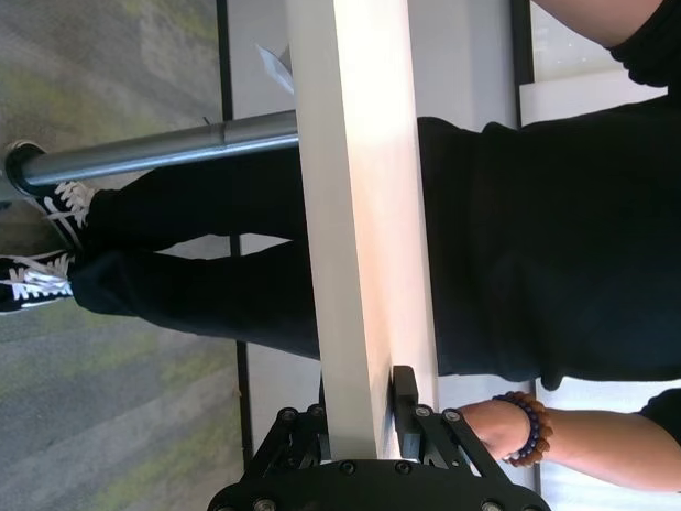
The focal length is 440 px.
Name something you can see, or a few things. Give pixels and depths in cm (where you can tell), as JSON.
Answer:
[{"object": "grey-green carpet", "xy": [108, 61], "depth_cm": 107.0}, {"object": "grey metal pole", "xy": [161, 153], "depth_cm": 36.9}, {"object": "board", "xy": [366, 213]}]

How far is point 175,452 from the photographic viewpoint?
1.225 meters

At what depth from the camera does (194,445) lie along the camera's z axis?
4.289ft

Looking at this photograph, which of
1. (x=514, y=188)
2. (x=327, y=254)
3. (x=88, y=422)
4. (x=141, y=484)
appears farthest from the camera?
(x=141, y=484)

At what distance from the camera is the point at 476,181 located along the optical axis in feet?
1.782

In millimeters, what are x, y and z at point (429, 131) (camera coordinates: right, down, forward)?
(126, -175, 615)

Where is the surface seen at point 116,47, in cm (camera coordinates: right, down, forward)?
(-57.1, -52.8, 109.5)

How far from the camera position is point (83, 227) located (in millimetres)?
843

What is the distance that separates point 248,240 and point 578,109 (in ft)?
3.738

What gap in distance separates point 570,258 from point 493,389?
1.006 metres

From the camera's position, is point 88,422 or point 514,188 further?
point 88,422

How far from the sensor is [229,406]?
1.502 metres

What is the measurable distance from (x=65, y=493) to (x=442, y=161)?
1.002m

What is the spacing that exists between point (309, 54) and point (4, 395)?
0.962 m

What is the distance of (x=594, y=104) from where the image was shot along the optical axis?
121.5cm

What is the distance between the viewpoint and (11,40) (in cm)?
84.3

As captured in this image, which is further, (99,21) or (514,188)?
(99,21)

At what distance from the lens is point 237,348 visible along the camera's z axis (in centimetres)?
156.7
